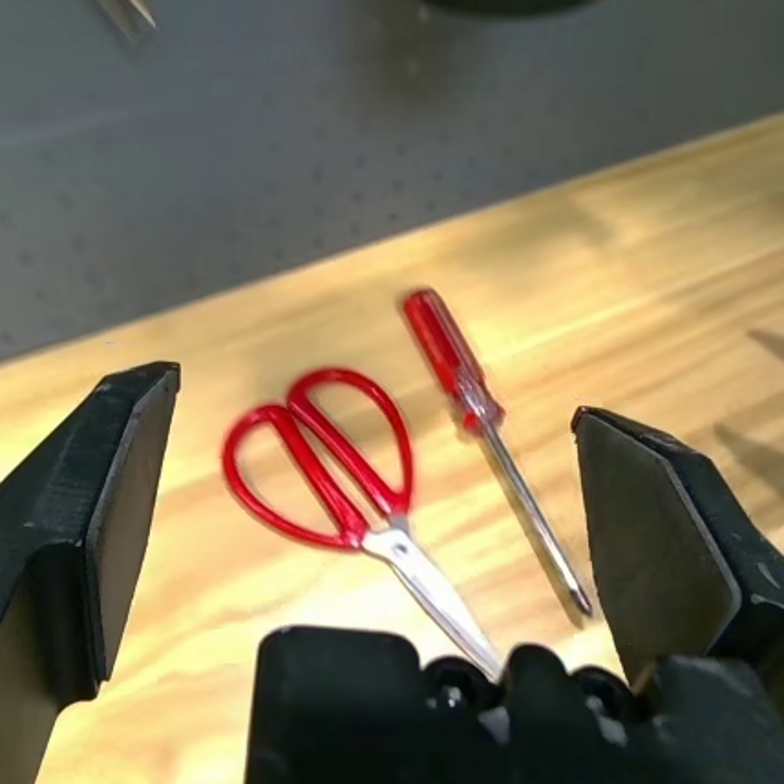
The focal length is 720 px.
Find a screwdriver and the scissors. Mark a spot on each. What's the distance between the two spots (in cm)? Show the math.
Screwdriver: pixel (455, 366), depth ≈ 36.2 cm
Scissors: pixel (293, 417), depth ≈ 35.7 cm
Gap across the image ≈ 8.5 cm
Depth gap = 36.2 - 35.7 = 0.5 cm
Total distance = sqrt(gap across the image^2 + depth gap^2) = sqrt(8.5^2 + 0.5^2) = 8.5 cm
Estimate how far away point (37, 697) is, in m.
0.082
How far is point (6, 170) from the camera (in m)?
0.281
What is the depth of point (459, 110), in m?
0.371
